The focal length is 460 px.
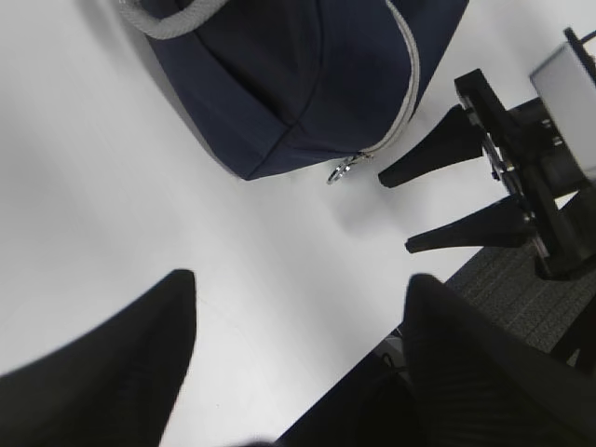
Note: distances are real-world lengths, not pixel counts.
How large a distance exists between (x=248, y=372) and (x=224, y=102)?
0.20m

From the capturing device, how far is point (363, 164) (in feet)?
1.29

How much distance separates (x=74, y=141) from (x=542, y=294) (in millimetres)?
1484

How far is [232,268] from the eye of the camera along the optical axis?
0.35 metres

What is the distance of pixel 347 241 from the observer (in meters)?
0.38

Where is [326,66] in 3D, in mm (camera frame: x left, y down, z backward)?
(-12, -60, -193)

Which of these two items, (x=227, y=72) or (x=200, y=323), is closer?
(x=227, y=72)

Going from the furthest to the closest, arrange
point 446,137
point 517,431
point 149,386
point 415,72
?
point 446,137, point 415,72, point 149,386, point 517,431

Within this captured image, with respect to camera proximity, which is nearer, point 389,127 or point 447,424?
point 447,424

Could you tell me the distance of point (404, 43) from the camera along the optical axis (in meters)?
0.20

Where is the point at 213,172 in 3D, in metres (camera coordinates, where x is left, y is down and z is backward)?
(0.066, -0.028, -0.355)

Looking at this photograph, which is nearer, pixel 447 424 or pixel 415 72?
pixel 447 424

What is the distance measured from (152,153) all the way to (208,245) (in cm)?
8.1

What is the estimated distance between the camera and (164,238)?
338mm

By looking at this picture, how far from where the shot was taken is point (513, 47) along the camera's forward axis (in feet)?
1.50

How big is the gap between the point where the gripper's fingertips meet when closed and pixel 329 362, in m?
0.26

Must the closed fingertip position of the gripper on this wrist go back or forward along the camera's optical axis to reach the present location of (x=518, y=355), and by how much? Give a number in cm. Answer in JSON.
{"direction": "back", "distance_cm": 4.0}

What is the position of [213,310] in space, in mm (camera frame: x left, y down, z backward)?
(63, 76, -340)

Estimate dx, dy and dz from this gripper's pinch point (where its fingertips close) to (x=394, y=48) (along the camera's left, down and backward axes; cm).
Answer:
(-3.9, -10.1, -7.9)

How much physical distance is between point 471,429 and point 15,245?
31.7 cm

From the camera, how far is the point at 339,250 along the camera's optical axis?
0.38 metres

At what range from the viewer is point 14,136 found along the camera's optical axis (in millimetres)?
320

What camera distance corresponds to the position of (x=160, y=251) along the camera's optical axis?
336 millimetres

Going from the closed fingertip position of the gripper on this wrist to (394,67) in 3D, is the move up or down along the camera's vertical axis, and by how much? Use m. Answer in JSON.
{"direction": "up", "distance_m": 0.094}

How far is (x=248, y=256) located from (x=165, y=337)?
25.6 cm

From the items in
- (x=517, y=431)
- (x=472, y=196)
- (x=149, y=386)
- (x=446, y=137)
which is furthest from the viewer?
(x=472, y=196)

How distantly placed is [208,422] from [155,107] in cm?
23.4
